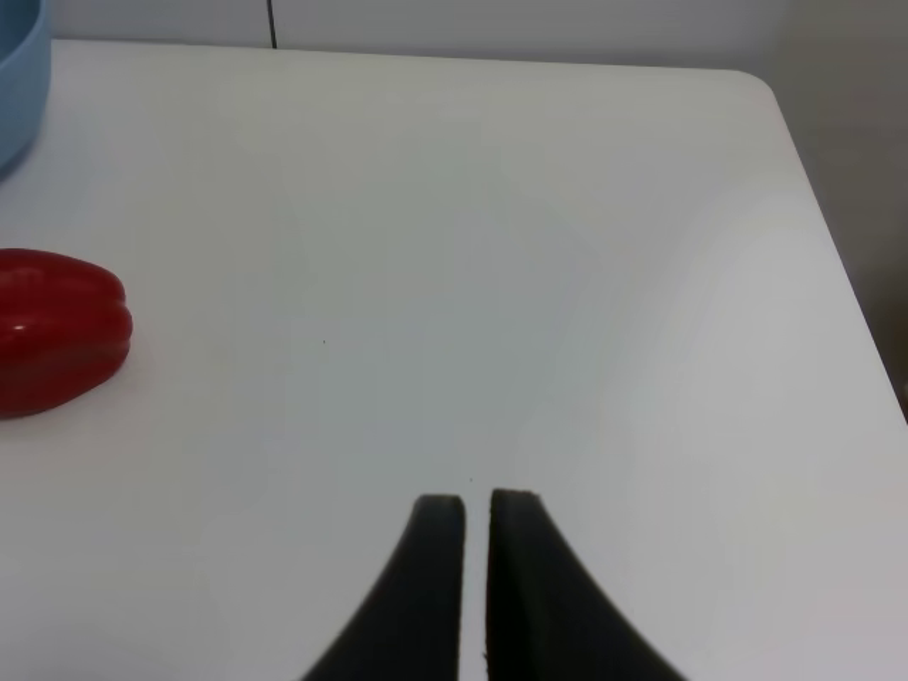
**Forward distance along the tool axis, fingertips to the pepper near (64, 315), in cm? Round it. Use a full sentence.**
Along the tool axis, the pepper near (64, 315) sits beyond the tool tip by 27 cm.

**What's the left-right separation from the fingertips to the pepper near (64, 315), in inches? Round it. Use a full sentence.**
Taken left-right from the claw, the pepper near (64, 315) is located 7 in left.

